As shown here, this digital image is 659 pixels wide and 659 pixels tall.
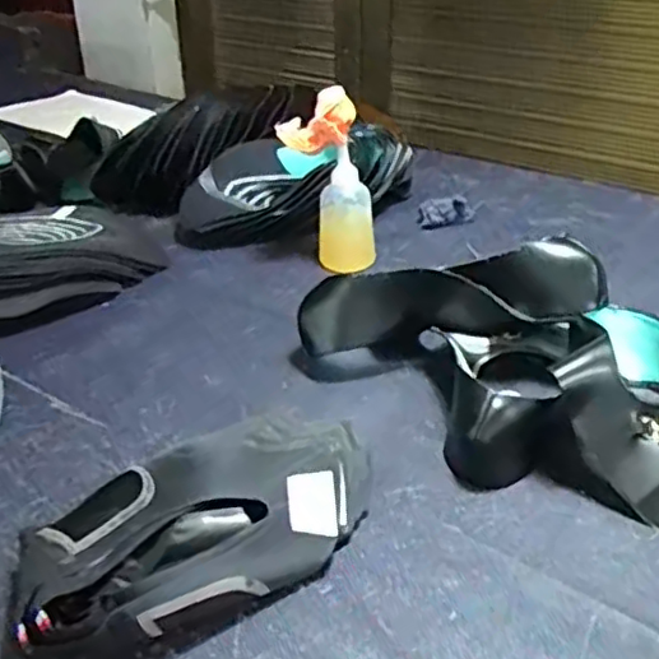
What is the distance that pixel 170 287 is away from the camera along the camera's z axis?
0.87 metres

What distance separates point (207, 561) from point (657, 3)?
7.196 ft

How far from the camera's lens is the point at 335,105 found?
0.79m

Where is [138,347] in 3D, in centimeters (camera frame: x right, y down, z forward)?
(-18.9, 1.6, 77.1)

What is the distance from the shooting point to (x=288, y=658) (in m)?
0.46

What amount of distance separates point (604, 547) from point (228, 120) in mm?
767

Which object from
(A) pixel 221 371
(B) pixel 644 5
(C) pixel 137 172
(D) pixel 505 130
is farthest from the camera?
(D) pixel 505 130

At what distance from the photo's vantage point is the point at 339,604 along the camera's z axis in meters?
0.49

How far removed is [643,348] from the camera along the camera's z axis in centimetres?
65.8

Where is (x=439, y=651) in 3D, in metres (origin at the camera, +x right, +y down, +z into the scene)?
(0.065, 0.188, 0.458)

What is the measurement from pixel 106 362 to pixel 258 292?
187 mm

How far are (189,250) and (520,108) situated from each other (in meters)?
1.70

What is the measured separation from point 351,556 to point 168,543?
12.0 cm

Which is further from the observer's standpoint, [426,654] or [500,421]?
[500,421]

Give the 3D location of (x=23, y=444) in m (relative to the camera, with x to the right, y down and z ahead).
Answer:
(-0.243, 0.090, 0.631)

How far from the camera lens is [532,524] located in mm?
534

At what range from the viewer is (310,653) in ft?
1.51

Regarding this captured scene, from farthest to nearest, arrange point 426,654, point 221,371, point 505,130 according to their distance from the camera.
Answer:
point 505,130, point 221,371, point 426,654

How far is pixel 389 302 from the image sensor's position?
0.67m

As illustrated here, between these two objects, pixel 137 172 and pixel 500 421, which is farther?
pixel 137 172

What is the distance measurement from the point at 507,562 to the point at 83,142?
917mm

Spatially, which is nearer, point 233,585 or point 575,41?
point 233,585

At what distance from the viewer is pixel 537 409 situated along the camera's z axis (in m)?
0.57
